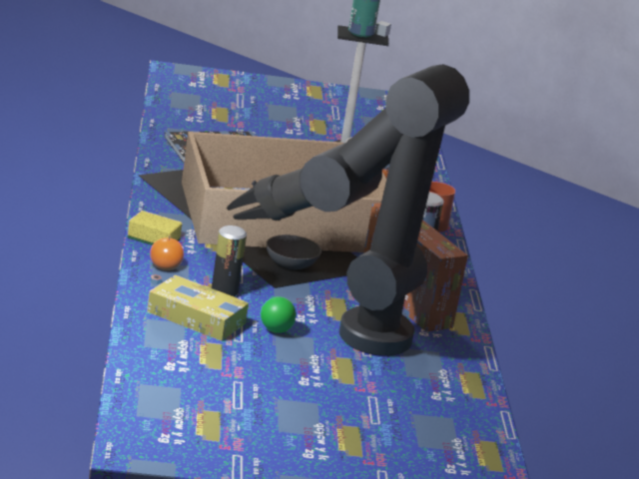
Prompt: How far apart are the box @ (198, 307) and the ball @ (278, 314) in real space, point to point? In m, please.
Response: Roughly 0.15 m.

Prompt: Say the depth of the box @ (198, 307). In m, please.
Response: I'd estimate 3.19 m.

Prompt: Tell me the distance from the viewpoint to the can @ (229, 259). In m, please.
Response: 3.29 m, roughly.

